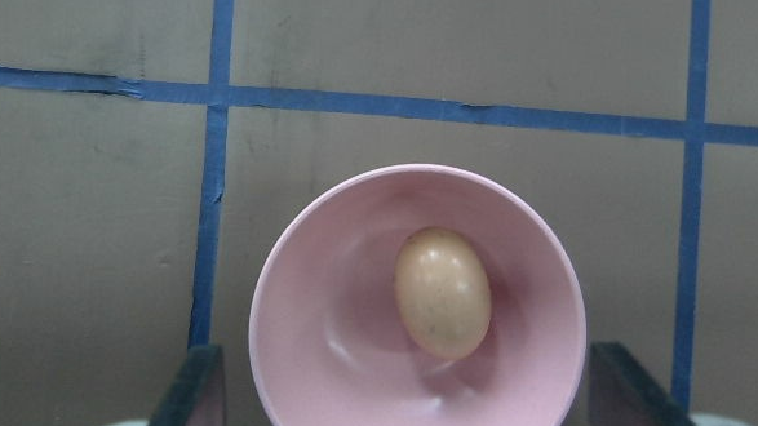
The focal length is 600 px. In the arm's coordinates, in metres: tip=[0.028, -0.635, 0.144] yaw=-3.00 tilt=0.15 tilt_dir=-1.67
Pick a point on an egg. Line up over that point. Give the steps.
Egg: pixel (439, 280)
Spot straight below the gripper: (373, 273)
Gap right in the image ~ 0.027 m
Gap up in the image ~ 0.001 m
Image right, in the arm's axes = (cos(yaw), sin(yaw)) = (cos(-3.00), sin(-3.00)) = (-0.990, -0.141)
Image up, in the arm's axes = (-sin(yaw), cos(yaw)) = (0.141, -0.990)
Move = gap right * image right + gap up * image up = 0.027 * (-0.990, -0.141) + 0.001 * (0.141, -0.990) = (-0.027, -0.005) m
Target = tip + move = (0.028, -0.635) + (-0.027, -0.005) = (0.001, -0.640) m
Length of the move = sqrt((-0.027)**2 + (-0.005)**2) = 0.027 m
Lined up already (within 0.02 m)? 0.027 >= 0.02, so no
